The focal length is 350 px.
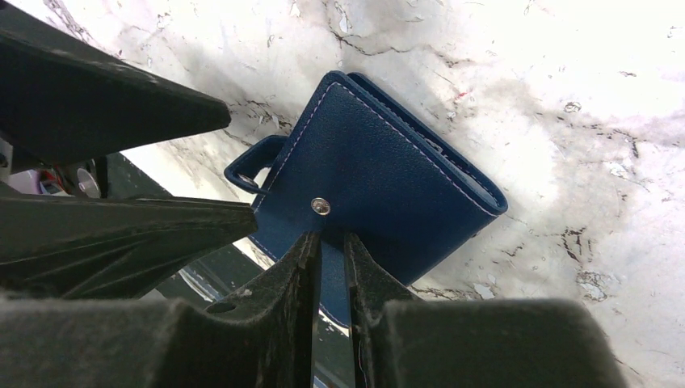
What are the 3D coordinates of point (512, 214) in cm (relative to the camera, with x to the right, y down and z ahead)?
(6.0, 0.7, 12.5)

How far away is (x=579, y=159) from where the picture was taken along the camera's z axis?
108mm

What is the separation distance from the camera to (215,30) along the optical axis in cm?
16.4

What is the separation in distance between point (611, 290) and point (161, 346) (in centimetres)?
13.9

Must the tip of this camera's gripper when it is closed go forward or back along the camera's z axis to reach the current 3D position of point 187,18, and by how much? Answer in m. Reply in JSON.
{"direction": "forward", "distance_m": 0.021}

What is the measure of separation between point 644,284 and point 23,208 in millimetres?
177

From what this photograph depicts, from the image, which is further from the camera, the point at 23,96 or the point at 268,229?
the point at 268,229

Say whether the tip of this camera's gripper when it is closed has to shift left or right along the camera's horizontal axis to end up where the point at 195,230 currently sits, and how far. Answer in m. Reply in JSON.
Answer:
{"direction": "left", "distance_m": 0.043}

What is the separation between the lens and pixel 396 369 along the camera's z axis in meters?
0.03

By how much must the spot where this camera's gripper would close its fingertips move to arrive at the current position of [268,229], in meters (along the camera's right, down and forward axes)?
(-0.031, -0.003, 0.017)

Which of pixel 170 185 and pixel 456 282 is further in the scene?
pixel 170 185

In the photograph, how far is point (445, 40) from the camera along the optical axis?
0.11 m

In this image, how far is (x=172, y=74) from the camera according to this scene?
19.2cm

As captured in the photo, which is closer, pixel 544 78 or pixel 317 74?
pixel 544 78

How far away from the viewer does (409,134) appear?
0.366ft

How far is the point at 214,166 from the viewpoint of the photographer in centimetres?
20.6

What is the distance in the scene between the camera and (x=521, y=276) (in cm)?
13.3

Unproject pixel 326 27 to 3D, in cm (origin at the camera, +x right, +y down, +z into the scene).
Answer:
(-0.7, -6.5, 13.4)

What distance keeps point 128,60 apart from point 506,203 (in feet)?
0.73

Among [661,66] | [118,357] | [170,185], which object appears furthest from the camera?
[170,185]

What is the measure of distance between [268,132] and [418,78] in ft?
0.26

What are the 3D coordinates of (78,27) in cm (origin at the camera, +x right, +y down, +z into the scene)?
(-17.1, -10.9, 22.2)

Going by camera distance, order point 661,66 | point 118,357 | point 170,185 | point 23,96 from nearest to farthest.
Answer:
point 118,357, point 661,66, point 23,96, point 170,185

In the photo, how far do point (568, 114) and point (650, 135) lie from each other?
0.83 inches

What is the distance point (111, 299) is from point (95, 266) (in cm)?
1.9

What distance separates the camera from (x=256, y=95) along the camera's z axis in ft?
0.55

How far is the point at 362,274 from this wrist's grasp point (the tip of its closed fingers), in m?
0.05
